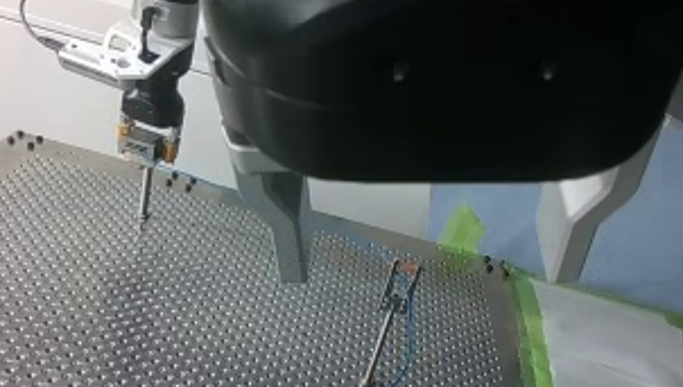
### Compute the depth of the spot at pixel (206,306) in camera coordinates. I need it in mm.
831 millimeters.

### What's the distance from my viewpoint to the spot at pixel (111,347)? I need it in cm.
I'd estimate 73.0 centimeters.

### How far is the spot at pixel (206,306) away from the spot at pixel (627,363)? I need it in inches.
That's roughly 24.0 inches.

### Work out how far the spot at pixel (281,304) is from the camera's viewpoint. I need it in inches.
About 34.3 inches from the camera.

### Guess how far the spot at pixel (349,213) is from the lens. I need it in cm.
158.8 centimeters from the camera.

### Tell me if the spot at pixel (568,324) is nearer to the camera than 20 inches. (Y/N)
N

